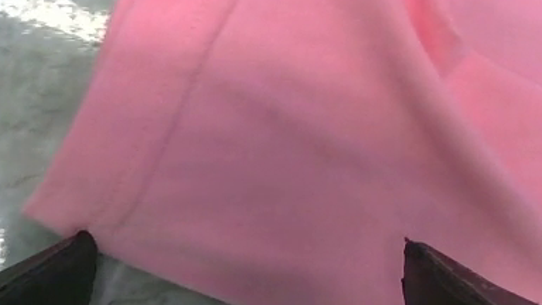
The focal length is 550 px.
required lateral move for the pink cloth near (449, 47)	right
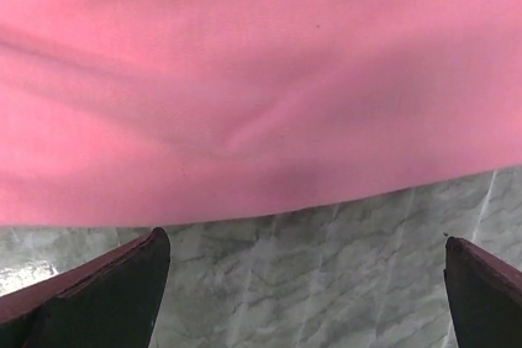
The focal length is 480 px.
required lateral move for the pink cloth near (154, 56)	left
